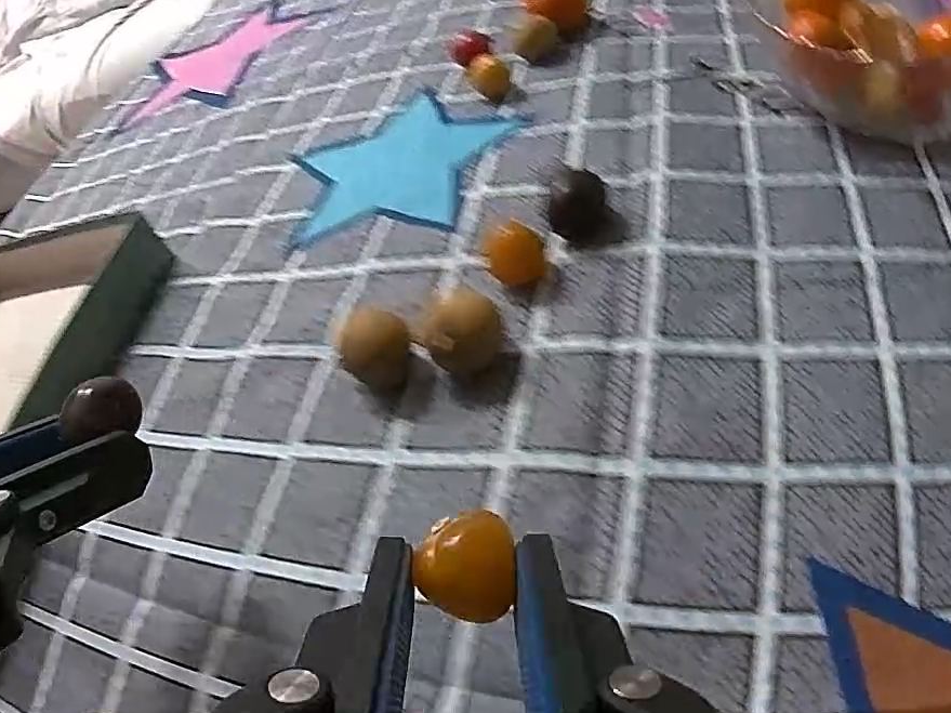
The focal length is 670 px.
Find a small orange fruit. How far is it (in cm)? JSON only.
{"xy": [465, 563], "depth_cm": 11.2}
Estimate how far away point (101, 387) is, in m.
0.165
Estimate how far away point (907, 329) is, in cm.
17.7
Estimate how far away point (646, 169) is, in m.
0.252
